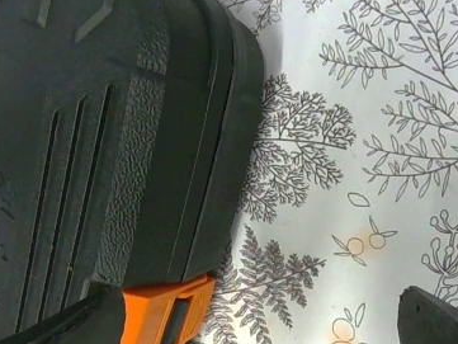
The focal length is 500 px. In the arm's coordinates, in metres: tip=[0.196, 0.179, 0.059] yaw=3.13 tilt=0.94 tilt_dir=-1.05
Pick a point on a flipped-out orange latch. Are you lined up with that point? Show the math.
Flipped-out orange latch: pixel (165, 315)
Going straight down, the gripper lands at: (340, 274)
Error right in the picture: about -0.055 m
Error up in the picture: about -0.016 m
Picture right, in the arm's axes = (cos(yaw), sin(yaw)) = (cos(3.13), sin(3.13)) = (-1.000, 0.012)
Picture up, in the arm's axes = (-sin(yaw), cos(yaw)) = (-0.012, -1.000)
Move = error right * picture right + error up * picture up = -0.055 * (-1.000, 0.012) + (-0.016) * (-0.012, -1.000) = (0.055, 0.015) m
Goal = tip + move = (0.196, 0.179) + (0.055, 0.015) = (0.251, 0.194) m
Length of the move = sqrt(0.055^2 + 0.015^2) = 0.057 m
Lined up (within 0.02 m)? 0.057 >= 0.02, so no
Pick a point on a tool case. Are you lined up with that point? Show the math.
Tool case: pixel (100, 85)
Going straight down, the gripper lands at: (340, 274)
Error right in the picture: about -0.052 m
Error up in the picture: about 0.067 m
Picture right, in the arm's axes = (cos(yaw), sin(yaw)) = (cos(3.13), sin(3.13)) = (-1.000, 0.012)
Picture up, in the arm's axes = (-sin(yaw), cos(yaw)) = (-0.012, -1.000)
Move = error right * picture right + error up * picture up = -0.052 * (-1.000, 0.012) + 0.067 * (-0.012, -1.000) = (0.051, -0.068) m
Goal = tip + move = (0.196, 0.179) + (0.051, -0.068) = (0.247, 0.111) m
Length of the move = sqrt(0.051^2 + (-0.068)^2) = 0.085 m
Lined up (within 0.02 m)? 0.085 >= 0.02, so no
